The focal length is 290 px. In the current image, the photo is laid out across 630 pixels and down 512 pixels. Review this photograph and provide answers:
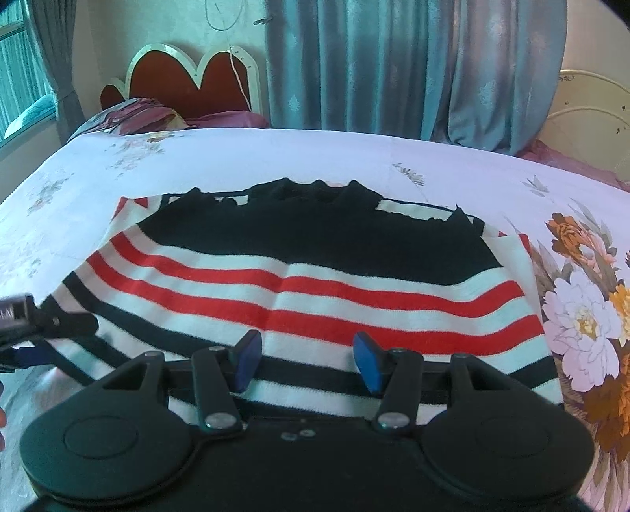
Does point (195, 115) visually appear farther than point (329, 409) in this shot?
Yes

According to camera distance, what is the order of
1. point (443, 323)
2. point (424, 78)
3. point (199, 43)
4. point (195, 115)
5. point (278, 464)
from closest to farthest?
1. point (278, 464)
2. point (443, 323)
3. point (424, 78)
4. point (199, 43)
5. point (195, 115)

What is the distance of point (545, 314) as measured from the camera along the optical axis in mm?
205

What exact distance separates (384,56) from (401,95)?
213 millimetres

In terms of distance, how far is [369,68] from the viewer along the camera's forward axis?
1140 mm

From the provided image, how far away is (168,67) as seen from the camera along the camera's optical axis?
1344 mm

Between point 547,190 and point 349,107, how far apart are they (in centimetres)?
119.2

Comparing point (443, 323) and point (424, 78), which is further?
point (424, 78)

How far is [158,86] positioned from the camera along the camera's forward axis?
4.721ft

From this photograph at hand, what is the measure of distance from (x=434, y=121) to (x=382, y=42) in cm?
45.4

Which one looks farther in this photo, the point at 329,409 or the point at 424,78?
the point at 424,78

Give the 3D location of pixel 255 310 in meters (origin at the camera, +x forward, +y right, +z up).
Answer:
(0.200, -0.037, -0.029)

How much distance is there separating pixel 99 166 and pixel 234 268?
50.4 centimetres

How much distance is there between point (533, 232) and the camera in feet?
0.924

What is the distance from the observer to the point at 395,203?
316mm

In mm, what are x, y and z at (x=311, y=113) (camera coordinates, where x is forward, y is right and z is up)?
(1392, 10, 816)

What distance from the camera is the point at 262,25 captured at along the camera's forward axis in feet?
3.660

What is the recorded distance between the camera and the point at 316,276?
0.727ft

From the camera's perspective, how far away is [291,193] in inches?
13.26

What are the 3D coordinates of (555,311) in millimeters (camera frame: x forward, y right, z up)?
(204, 233, -40)

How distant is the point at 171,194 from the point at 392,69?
127.4cm

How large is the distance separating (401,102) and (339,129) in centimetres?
35.4

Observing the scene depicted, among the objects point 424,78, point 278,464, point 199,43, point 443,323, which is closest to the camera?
point 278,464
